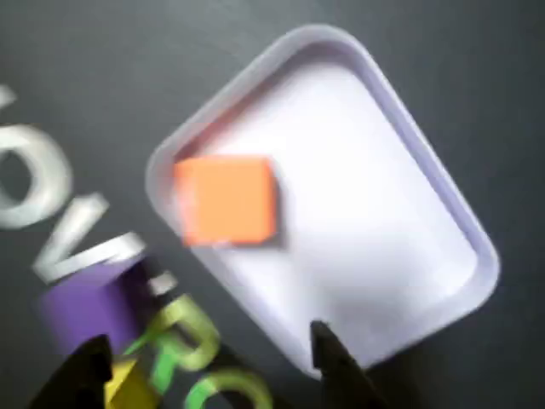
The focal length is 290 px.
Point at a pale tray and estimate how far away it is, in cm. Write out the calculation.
Pixel: (375, 222)
Endpoints: (236, 299), (423, 133)
Apparent size = √((423 − 236)² + (299 − 133)²) = 250 px
Actual size ≈ 8.8 cm
Distance = focal length × actual size / apparent size = 290 × 8.8 / 250 = 10.2 cm
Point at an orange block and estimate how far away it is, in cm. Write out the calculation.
Pixel: (227, 199)
Endpoints: (225, 155), (225, 244)
Apparent size = 244 − 155 = 89 px
Actual size ≈ 2.6 cm
Distance = focal length × actual size / apparent size = 290 × 2.6 / 89 = 8.5 cm
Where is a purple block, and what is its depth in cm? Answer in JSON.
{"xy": [89, 302], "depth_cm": 9.7}
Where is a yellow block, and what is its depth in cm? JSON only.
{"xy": [133, 387], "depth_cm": 12.6}
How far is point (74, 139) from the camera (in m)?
0.108
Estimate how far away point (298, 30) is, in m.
0.087
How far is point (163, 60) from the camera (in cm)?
9.8
